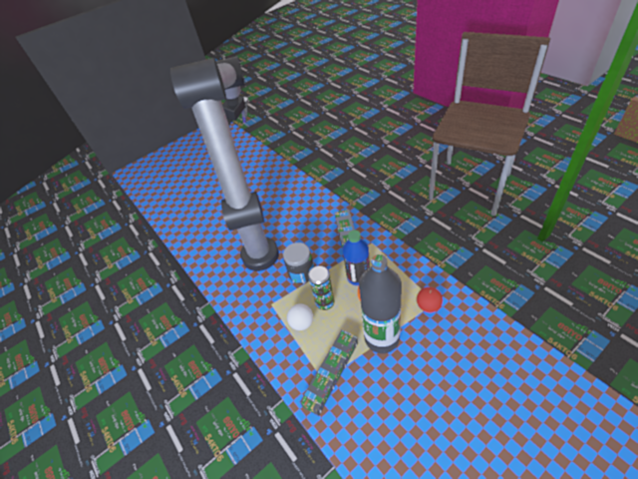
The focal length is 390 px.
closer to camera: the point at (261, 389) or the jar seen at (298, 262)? jar seen at (298, 262)
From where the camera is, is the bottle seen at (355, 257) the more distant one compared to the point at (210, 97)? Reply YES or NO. YES.
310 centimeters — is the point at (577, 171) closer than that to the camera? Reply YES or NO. YES.
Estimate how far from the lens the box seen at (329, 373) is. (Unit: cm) 90.0
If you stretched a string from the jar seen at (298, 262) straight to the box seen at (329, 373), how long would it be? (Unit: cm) 29.8
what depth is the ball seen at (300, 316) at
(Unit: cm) 97.9
